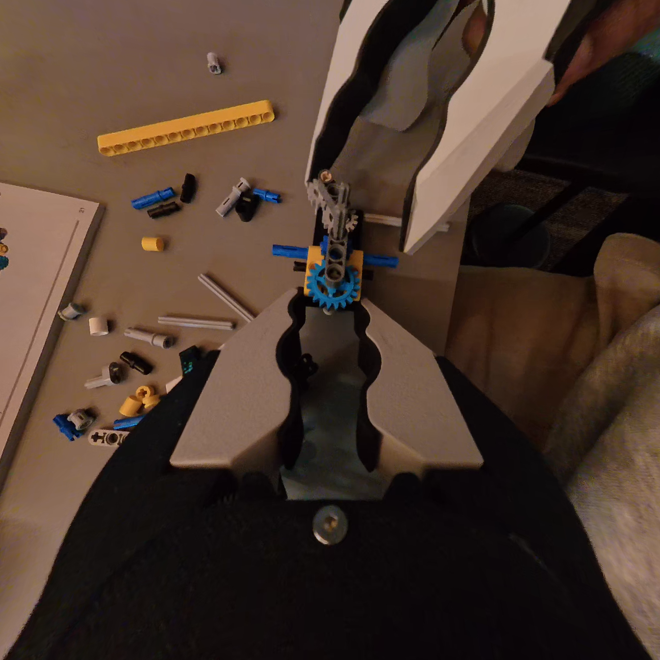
Camera-to-pixel [5, 313] range? Answer: 15.8 centimetres
Distance of pixel [431, 188] from the lens? Answer: 10.1 centimetres
How far off is pixel [5, 313] from pixel [9, 428]? Answer: 5.9 centimetres
What's the distance to pixel [605, 150] from the camera position? Answer: 16.4 centimetres
Find which of pixel [9, 428] and pixel [86, 122] lies farther from the camera. Answer: pixel [86, 122]
In terms of distance to the camera, which is greater: pixel [410, 363] or pixel [610, 643]? Answer: pixel [410, 363]
